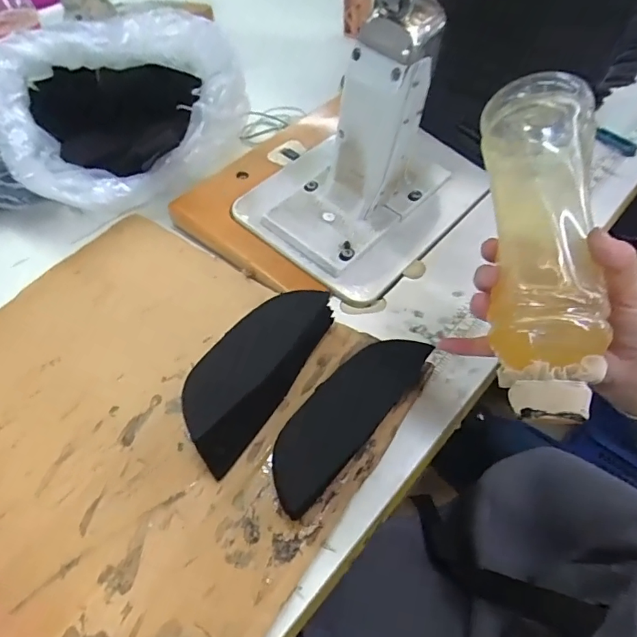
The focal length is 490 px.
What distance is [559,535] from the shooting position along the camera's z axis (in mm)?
501

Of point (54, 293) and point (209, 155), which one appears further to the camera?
point (209, 155)

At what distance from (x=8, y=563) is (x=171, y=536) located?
102mm

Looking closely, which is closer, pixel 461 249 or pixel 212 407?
pixel 212 407

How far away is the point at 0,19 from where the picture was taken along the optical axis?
618 mm

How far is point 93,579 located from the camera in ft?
0.989

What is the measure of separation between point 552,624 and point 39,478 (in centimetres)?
39.1

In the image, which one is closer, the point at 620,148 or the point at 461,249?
the point at 461,249

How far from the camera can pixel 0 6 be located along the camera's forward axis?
60.9cm

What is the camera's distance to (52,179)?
0.458 meters

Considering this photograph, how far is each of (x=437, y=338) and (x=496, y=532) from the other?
24.8 centimetres

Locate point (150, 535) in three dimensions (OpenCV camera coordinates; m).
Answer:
(-0.110, 0.142, 0.317)

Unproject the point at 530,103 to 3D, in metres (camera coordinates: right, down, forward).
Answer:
(0.134, -0.136, 0.313)

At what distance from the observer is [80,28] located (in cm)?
49.4

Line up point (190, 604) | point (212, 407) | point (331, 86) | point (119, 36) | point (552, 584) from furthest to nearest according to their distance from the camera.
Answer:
point (331, 86)
point (119, 36)
point (552, 584)
point (212, 407)
point (190, 604)

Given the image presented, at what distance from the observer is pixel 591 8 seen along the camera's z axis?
23.06 inches

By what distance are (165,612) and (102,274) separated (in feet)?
0.995

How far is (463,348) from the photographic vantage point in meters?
0.343

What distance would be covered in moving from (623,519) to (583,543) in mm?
53

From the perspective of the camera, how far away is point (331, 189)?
0.492 meters

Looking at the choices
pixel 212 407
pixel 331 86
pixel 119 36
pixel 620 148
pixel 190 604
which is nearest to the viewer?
pixel 190 604

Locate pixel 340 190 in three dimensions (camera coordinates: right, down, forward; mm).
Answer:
(22, -125, 484)

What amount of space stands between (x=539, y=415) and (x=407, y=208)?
285mm
